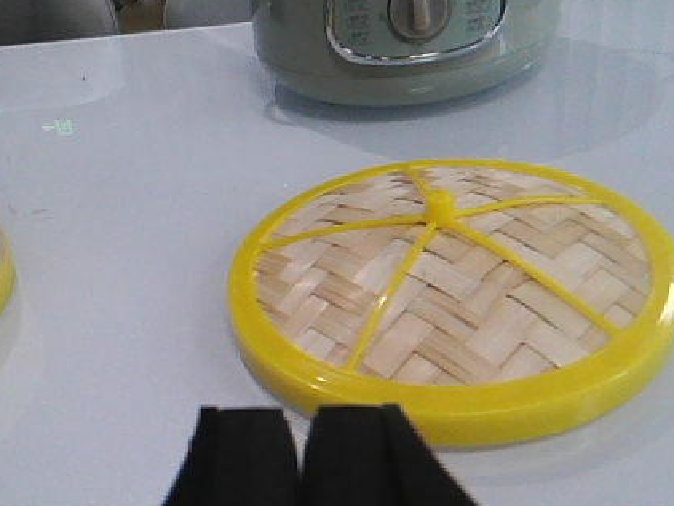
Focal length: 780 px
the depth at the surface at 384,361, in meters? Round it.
About 0.33 meters.

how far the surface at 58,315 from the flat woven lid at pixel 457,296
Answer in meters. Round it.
My estimate is 0.22 meters.

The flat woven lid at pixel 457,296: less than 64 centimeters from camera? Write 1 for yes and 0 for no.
1

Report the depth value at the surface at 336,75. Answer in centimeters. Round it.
56 centimeters.

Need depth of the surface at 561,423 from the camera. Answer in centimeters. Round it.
The camera is 31 centimeters from the surface at 561,423.

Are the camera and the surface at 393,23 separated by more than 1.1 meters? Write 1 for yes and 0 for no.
0

